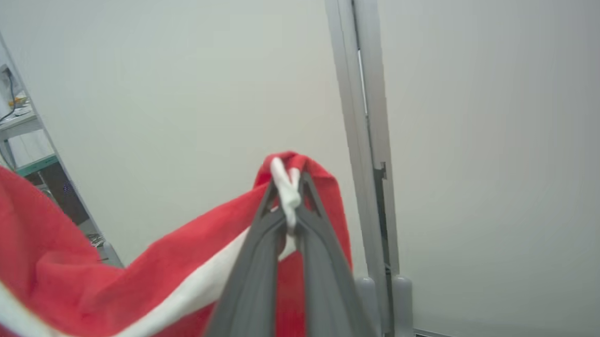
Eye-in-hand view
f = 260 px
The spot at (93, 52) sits 58.5 cm from the camera.
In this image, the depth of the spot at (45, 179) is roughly 159.9 cm.
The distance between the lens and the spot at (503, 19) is 31.7 cm.
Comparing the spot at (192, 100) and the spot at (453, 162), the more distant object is the spot at (192, 100).
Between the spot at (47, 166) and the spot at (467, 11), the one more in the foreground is the spot at (467, 11).
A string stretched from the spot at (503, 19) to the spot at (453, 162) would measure 20.5 cm.
